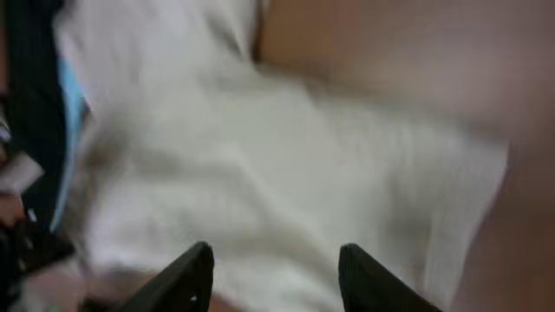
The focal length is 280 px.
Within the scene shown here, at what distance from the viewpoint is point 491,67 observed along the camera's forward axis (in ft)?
0.644

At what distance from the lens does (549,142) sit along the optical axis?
18.7 centimetres

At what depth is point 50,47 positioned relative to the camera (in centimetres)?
48.1

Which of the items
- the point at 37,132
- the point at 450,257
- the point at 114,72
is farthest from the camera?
the point at 37,132

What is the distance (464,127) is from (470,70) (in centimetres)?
4.2

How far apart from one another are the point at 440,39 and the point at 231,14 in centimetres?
20.0

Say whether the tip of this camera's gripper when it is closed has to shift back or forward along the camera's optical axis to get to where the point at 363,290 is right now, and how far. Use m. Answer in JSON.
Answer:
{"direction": "back", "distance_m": 0.023}

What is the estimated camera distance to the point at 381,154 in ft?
0.795

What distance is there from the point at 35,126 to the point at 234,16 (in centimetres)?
46.4

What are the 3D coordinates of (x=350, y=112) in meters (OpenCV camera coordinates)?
(0.067, -0.038, 0.250)

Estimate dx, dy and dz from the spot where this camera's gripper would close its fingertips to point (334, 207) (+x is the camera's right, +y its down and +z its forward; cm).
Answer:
(5.7, 1.6, 17.5)

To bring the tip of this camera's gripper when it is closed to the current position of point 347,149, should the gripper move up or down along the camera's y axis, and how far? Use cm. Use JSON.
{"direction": "up", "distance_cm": 4.0}

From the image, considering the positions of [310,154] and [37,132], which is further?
[37,132]

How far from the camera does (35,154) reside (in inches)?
20.75

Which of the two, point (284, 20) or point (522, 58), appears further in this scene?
point (284, 20)

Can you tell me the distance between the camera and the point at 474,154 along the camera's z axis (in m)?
0.208

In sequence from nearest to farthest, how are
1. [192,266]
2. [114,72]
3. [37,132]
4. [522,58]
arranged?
1. [192,266]
2. [522,58]
3. [114,72]
4. [37,132]

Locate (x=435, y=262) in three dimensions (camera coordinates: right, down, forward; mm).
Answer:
(133, 89, 232)

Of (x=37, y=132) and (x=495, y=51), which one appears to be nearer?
(x=495, y=51)

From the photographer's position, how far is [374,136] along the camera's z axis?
0.798 ft

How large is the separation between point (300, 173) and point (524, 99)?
0.181m

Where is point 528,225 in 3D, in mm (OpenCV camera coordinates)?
(181, 51, 199)

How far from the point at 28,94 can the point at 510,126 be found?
0.686 meters

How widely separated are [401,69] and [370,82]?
0.025m

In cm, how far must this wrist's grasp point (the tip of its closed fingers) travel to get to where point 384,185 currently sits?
17.7

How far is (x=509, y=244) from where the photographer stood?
20.6 centimetres

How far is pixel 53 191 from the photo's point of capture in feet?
1.783
